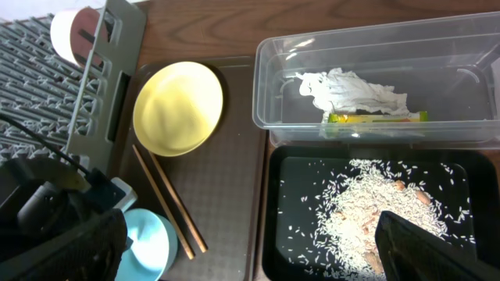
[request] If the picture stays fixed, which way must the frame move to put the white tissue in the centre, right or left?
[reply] right
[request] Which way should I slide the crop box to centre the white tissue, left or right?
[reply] right
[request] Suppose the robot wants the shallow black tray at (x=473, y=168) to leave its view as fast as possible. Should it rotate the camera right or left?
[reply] left
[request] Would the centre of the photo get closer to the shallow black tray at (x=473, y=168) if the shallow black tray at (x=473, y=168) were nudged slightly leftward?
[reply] yes
